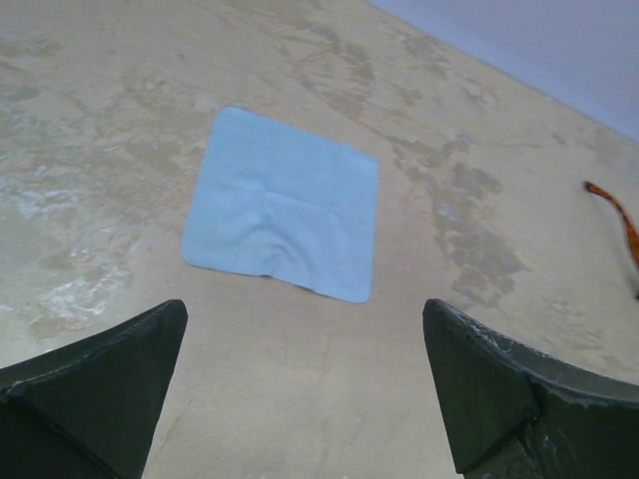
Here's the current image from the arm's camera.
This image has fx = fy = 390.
Query: Looking down the gripper's axis, how far ahead of the tips is the light blue cloth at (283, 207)?
Result: 13.2 cm
Query: In which direction and by how much should the end effector translate sideways to align with the light blue cloth?
Result: left: 2.2 cm
